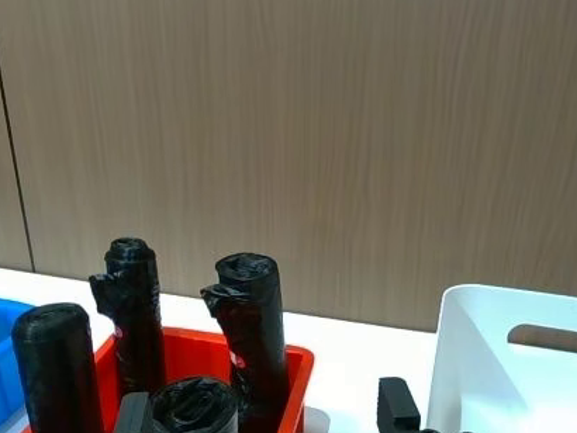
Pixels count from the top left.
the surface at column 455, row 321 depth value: 0.47 m
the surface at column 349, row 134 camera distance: 0.57 m
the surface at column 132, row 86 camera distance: 0.61 m
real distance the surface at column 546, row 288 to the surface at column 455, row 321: 0.16 m
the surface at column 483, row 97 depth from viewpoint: 0.52 m
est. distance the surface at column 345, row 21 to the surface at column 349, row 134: 0.11 m
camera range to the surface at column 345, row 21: 0.53 m
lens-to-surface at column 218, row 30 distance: 0.57 m
